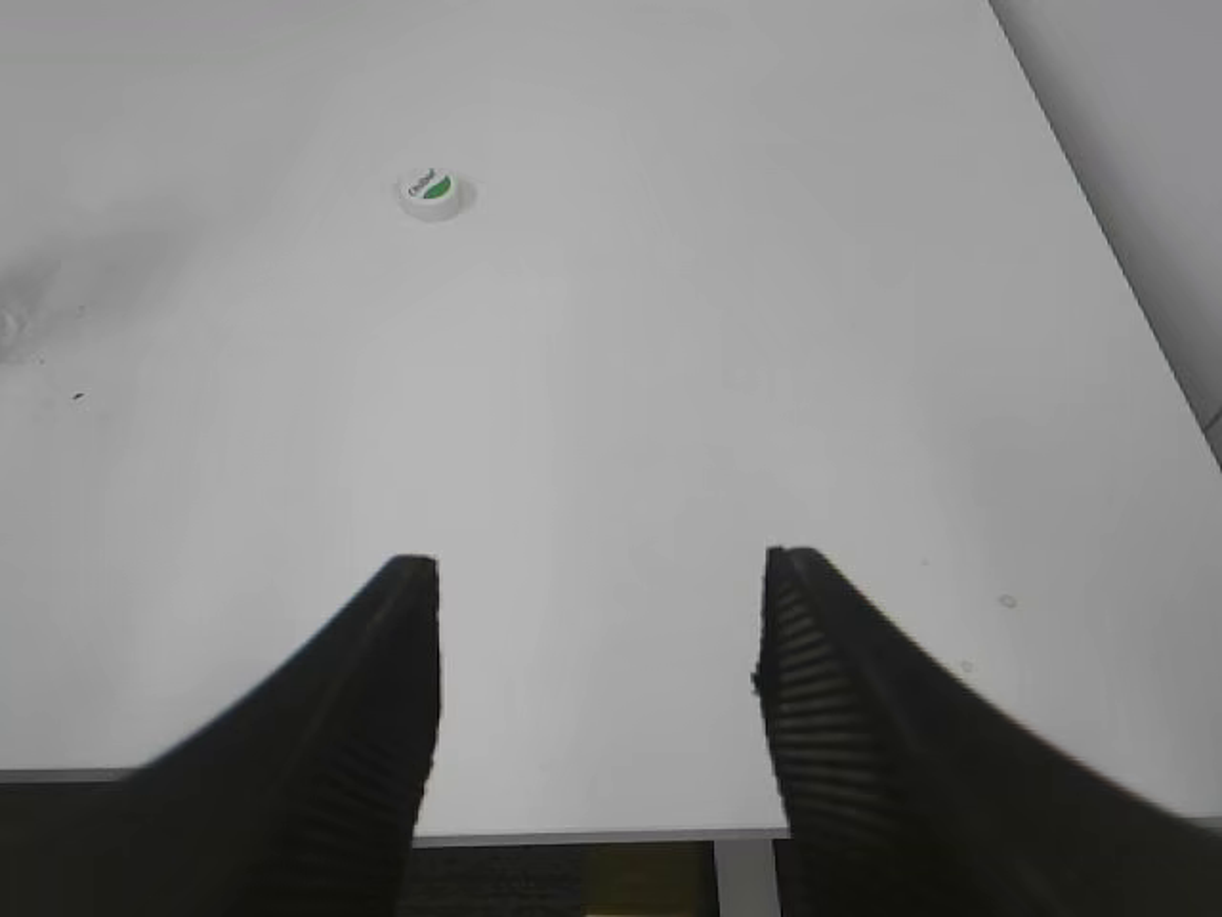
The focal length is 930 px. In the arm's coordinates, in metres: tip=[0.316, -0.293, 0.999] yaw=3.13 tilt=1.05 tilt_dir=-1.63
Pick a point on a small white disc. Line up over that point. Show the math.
Small white disc: at (434, 191)
Where the gripper would land: (541, 913)
Gap right in the picture ~ -0.065 m
Gap up in the picture ~ 0.340 m
Picture right, in the arm's axes = (cos(yaw), sin(yaw)) = (cos(3.13), sin(3.13)) = (-1.000, 0.012)
Picture up, in the arm's axes = (-sin(yaw), cos(yaw)) = (-0.012, -1.000)
Move = gap right * picture right + gap up * picture up = -0.065 * (-1.000, 0.012) + 0.340 * (-0.012, -1.000) = (0.061, -0.341) m
Goal = tip + move = (0.316, -0.293) + (0.061, -0.341) = (0.377, -0.634) m
Distance to move = sqrt(0.061**2 + (-0.341)**2) = 0.346 m
Lined up before the move (within 0.02 m)? 0.346 >= 0.02, so no
